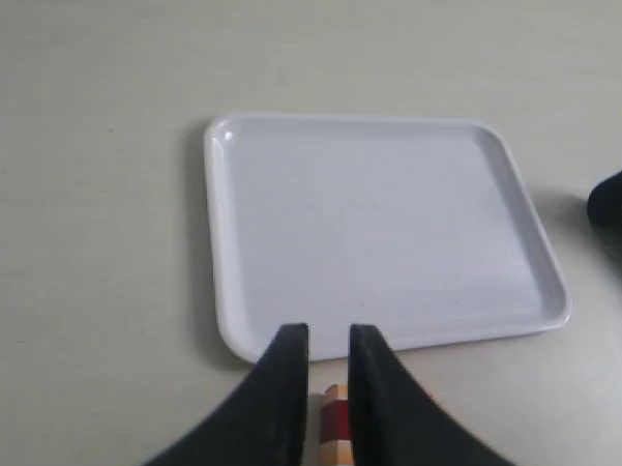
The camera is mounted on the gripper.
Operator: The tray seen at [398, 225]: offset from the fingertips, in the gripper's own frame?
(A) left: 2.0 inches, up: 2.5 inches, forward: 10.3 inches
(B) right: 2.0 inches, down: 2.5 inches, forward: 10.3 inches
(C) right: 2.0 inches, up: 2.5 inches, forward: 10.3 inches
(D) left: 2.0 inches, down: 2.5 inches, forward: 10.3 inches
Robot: (B)
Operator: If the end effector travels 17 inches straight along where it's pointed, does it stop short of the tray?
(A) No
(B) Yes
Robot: (A)
